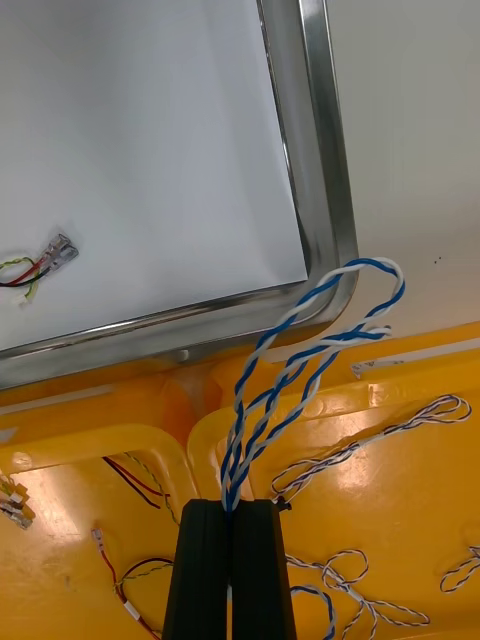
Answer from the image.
estimated depth of the spot at 323,334 (cm): 24.9
depth to the spot at 92,380 (cm): 22.0
measured distance the spot at 323,334 to the spot at 58,634 (cm): 35.1
